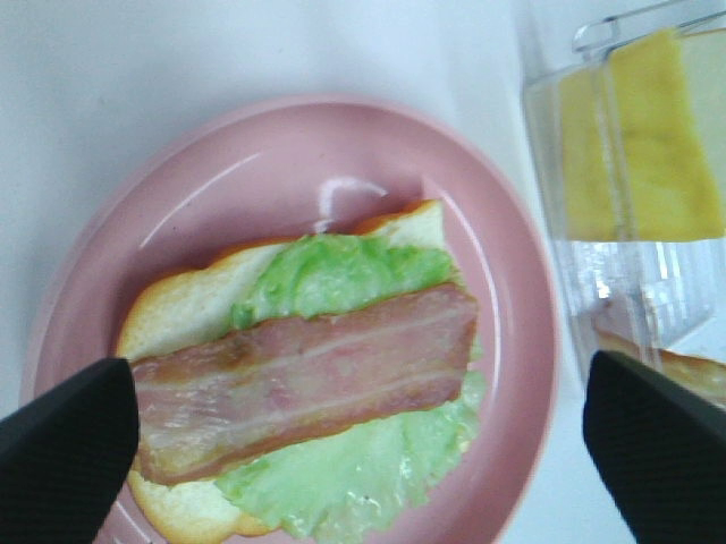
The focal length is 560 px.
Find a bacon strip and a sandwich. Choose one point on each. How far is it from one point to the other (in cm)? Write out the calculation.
Bacon strip: at (288, 380), depth: about 19.5 cm
Sandwich: at (311, 391), depth: about 20.0 cm
Gap in the image plane: about 0.9 cm
Depth gap = 20.0 - 19.5 = 0.5 cm
Straight-line distance = sqrt(gap in the image plane^2 + depth gap^2) = sqrt(0.9^2 + 0.5^2) = 1.0 cm
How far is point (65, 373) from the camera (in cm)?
17.2
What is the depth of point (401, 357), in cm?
21.7
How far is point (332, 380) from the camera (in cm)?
20.3
